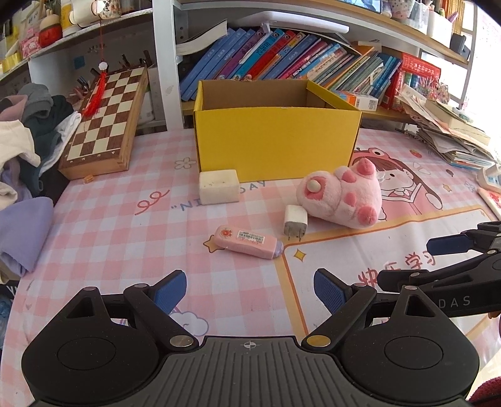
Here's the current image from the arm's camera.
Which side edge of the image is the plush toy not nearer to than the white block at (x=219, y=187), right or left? left
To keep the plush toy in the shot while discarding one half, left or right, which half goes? left
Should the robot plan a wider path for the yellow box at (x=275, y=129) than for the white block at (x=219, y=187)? yes
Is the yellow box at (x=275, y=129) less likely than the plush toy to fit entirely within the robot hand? yes
